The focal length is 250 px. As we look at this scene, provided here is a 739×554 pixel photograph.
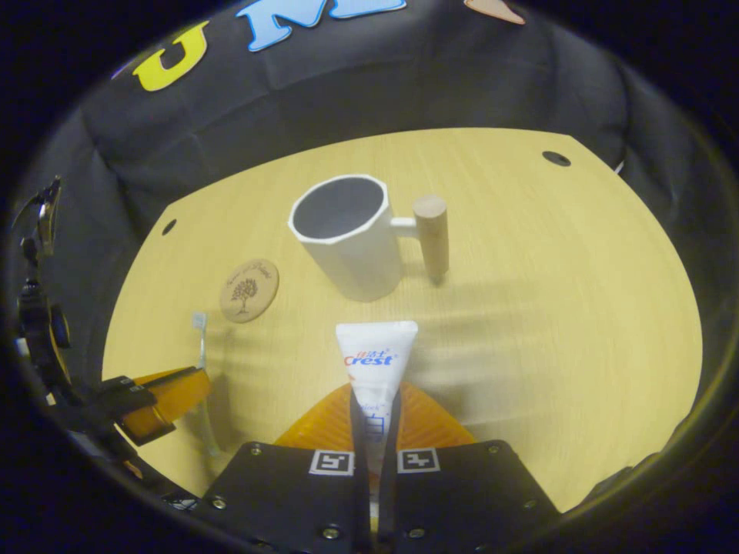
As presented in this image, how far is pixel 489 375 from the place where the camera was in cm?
17.3

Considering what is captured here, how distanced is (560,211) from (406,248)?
207mm

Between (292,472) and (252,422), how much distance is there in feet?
0.641

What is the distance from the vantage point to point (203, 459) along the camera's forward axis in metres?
0.170

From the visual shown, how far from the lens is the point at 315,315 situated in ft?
0.814

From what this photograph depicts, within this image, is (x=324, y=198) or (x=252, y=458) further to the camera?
(x=324, y=198)

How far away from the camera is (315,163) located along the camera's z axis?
44.1 cm

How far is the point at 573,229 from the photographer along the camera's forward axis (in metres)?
0.223

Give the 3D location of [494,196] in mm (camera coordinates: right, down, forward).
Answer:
(157, -119, 281)

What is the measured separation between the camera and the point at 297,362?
0.223 meters

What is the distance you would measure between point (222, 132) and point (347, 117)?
13.32 inches

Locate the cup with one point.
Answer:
(348, 234)

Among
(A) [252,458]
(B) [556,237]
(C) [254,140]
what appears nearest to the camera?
(A) [252,458]

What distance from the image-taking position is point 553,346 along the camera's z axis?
168 mm

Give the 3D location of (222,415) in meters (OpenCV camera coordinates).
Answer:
(-0.163, 0.168, 0.204)

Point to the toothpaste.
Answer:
(375, 361)

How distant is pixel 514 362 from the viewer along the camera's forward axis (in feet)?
0.567

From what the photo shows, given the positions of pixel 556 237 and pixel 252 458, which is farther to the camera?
pixel 556 237

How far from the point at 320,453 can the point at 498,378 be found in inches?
6.33
